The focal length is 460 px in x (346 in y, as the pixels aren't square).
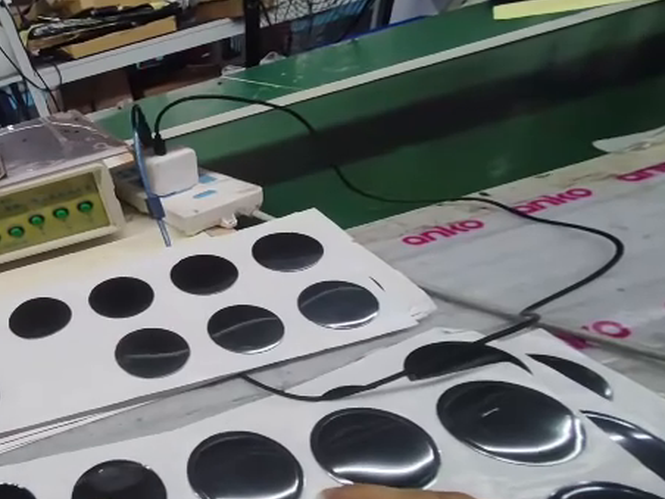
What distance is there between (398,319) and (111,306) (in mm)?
192

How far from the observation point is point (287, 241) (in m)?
0.389

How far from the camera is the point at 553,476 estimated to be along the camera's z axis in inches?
10.27

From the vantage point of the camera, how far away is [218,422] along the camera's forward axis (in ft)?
0.821

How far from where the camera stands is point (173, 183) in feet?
1.418

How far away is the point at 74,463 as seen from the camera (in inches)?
8.17

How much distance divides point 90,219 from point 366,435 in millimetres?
306

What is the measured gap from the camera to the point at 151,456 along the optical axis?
222 millimetres

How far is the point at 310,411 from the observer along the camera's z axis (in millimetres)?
272

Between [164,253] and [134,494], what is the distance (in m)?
0.240

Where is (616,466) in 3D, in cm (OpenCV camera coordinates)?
(11.8, 13.2, 27.3)

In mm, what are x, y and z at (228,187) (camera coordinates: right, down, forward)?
(-89, -79, 455)

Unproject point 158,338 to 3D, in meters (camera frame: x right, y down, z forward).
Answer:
(-0.104, 0.076, 0.295)

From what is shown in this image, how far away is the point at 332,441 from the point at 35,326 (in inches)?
8.36

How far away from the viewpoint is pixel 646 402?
321 mm

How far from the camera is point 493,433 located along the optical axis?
0.910ft
